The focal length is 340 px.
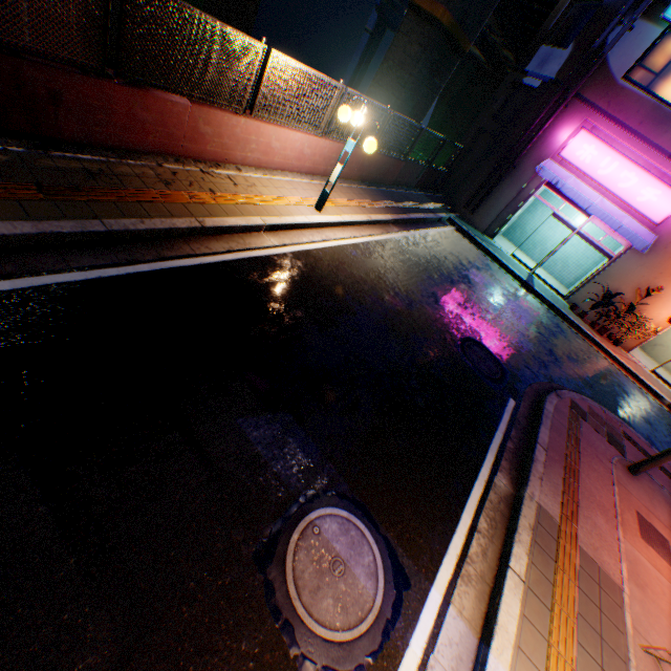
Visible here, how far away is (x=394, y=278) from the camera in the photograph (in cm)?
822

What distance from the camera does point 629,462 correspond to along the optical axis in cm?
735

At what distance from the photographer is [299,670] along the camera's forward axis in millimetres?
2557

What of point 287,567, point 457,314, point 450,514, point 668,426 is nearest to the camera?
point 287,567

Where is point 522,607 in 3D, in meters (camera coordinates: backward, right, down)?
(-3.63, 2.02, 2.94)

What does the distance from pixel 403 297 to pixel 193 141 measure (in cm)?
527

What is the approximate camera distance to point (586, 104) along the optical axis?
12.7 m

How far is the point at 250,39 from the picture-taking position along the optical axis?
5621 millimetres

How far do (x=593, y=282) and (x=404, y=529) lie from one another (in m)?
15.1

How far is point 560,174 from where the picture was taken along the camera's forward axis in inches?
541

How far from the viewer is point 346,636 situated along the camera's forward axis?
2848 mm

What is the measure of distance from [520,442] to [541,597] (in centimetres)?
268

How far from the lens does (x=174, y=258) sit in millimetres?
4871

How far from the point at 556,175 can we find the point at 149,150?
1492 centimetres

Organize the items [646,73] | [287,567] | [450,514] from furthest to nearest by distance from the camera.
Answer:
[646,73] → [450,514] → [287,567]

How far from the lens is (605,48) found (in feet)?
38.7

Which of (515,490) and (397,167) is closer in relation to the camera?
(515,490)

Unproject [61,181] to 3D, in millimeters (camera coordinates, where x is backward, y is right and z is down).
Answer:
(-4465, -3649, -2044)

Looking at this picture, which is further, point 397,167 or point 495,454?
point 397,167

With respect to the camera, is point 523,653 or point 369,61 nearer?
point 523,653

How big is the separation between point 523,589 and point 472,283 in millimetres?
8837

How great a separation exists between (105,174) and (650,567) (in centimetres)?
1029

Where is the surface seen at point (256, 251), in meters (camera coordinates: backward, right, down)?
(-6.04, -1.42, -1.52)
